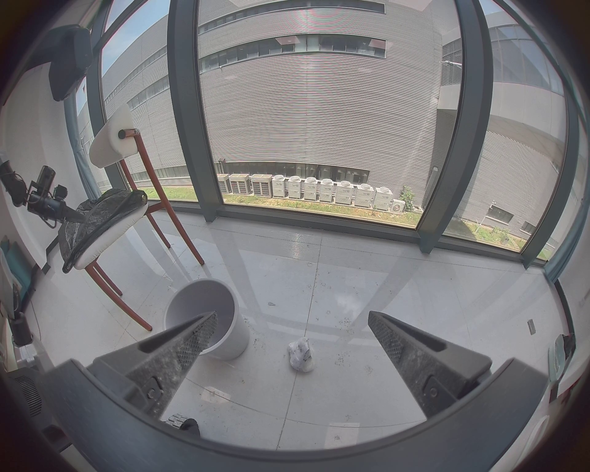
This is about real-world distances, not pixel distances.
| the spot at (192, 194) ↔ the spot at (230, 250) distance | 0.690 meters. |
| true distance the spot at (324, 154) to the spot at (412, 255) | 0.793 meters. |
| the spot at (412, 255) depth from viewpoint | 0.840 meters. |
